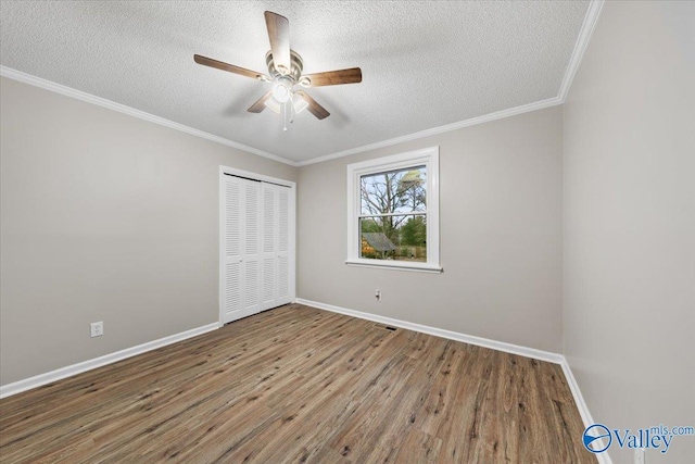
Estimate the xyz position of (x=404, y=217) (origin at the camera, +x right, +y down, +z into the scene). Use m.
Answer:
(0.79, -0.20, 3.33)

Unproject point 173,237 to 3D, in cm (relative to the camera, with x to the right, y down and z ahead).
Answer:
(-205, 6, 281)

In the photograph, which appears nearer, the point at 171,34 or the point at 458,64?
the point at 171,34

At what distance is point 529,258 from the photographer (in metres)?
2.44

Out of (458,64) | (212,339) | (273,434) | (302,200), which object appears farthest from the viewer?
(302,200)

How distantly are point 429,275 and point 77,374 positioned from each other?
11.9 feet

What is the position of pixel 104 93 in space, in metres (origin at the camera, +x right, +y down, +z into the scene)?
(-2.27, -1.29, 2.23)

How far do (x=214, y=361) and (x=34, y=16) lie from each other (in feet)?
9.18

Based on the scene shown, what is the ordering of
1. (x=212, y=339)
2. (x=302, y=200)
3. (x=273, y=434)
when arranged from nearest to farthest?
(x=273, y=434)
(x=212, y=339)
(x=302, y=200)

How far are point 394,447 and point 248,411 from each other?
103 cm

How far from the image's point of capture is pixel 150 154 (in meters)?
2.65

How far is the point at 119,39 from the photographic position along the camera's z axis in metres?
1.62

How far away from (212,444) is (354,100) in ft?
9.37

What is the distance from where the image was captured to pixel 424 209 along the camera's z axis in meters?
3.16

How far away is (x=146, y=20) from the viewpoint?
4.84ft

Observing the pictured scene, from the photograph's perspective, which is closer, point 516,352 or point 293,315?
point 516,352

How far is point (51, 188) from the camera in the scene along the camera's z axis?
6.78ft

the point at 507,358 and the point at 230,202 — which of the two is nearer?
the point at 507,358

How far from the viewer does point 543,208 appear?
2369 millimetres

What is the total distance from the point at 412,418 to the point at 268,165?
3681 millimetres

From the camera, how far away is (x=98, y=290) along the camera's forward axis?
229 cm

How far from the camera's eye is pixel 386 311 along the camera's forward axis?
3.34 metres

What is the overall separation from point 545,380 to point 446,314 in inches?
40.2
